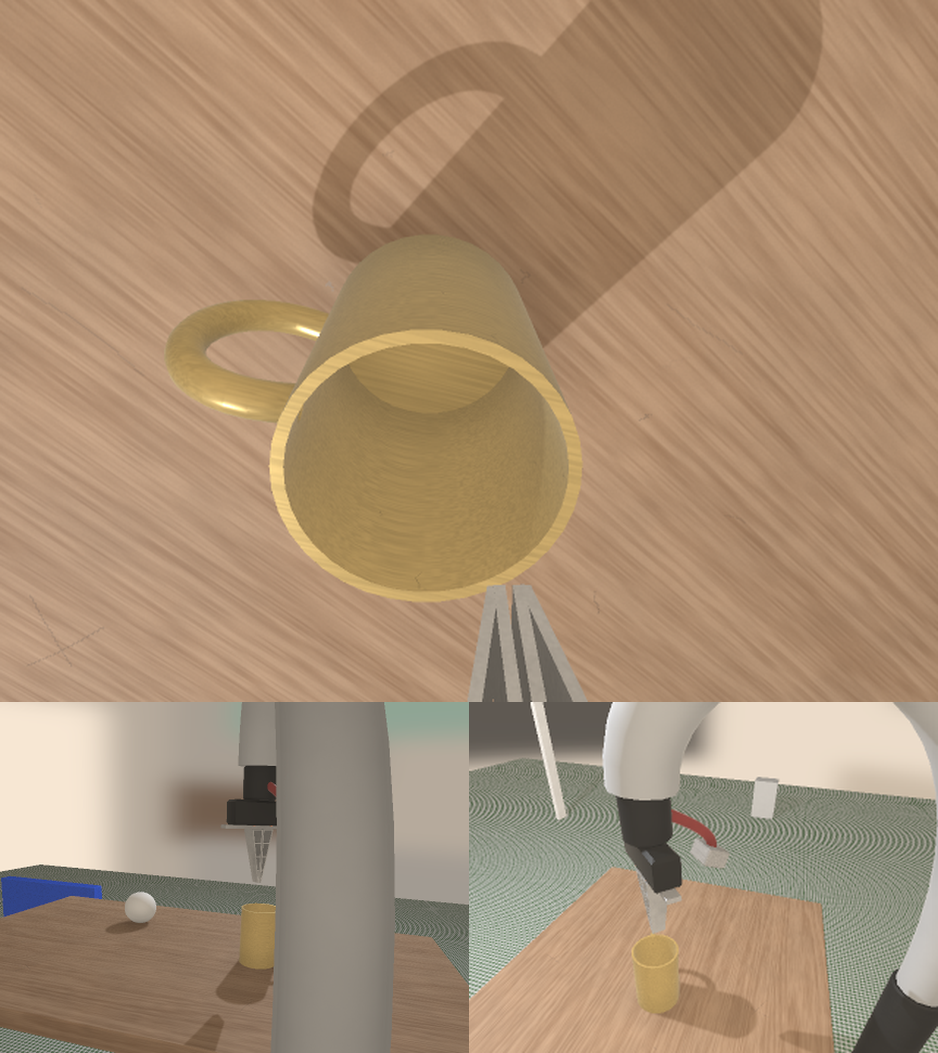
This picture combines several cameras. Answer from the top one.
[request] Which one's nearer, the spot at (21, 699) or the spot at (54, 81)?
[reply] the spot at (54, 81)
[request] Which one's nearer, the spot at (54, 358) or the spot at (494, 288)?
[reply] the spot at (494, 288)
[request] what depth is the mug at (407, 422) at
[reply] 24.1 cm
[request] What distance separates the spot at (611, 361) from the camera?
[reply] 25.2 cm
[request] Depth reading at the spot at (331, 185)?
[reply] 22.4 cm
[request] Less than 10 cm between the lens and the spot at (38, 128)? Reply YES or NO.
[reply] NO
